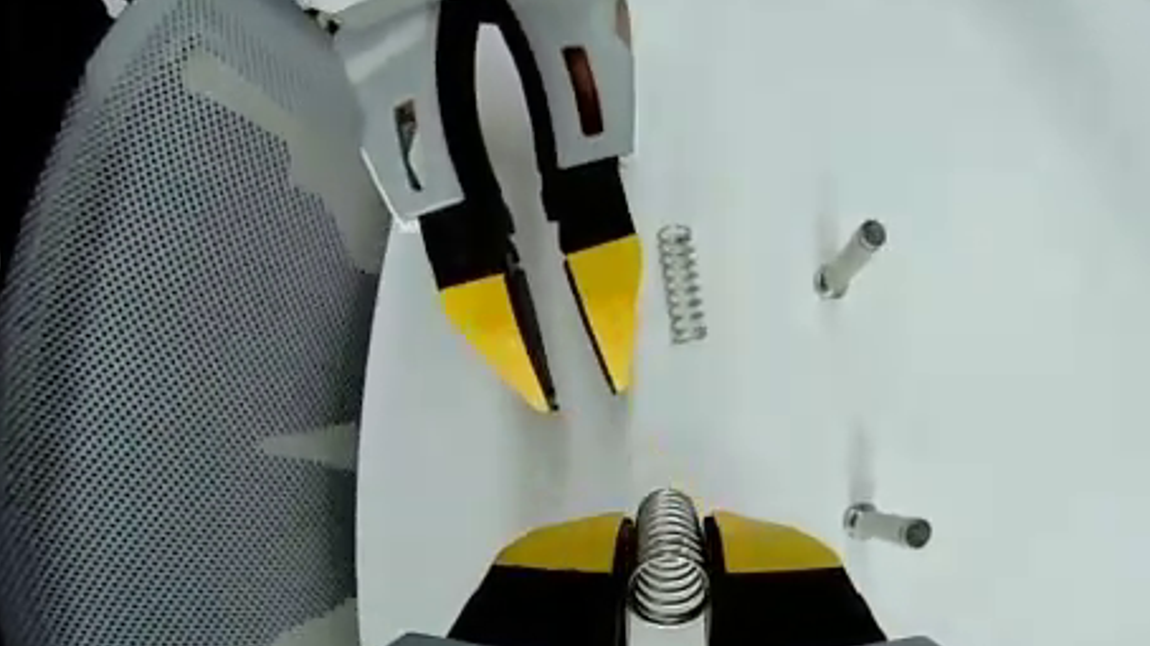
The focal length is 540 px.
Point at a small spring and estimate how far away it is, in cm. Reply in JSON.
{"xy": [675, 244], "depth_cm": 25.1}
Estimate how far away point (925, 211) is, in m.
0.26
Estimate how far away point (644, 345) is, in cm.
23.7
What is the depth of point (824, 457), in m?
0.22
